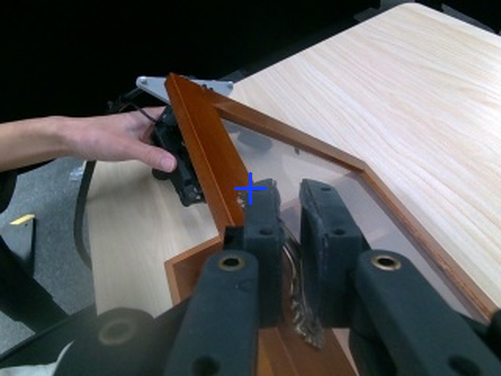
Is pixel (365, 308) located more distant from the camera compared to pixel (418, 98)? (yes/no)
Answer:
no
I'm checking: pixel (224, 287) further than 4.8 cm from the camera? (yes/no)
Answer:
yes
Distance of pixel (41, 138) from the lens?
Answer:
35.9 cm
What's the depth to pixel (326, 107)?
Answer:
45.9 cm
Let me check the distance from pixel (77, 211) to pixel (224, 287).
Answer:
46.5 cm
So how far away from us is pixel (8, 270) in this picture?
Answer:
46.5 cm
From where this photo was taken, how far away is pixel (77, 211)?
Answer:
46.7 cm
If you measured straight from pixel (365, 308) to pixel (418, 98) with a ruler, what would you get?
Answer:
42.4 cm
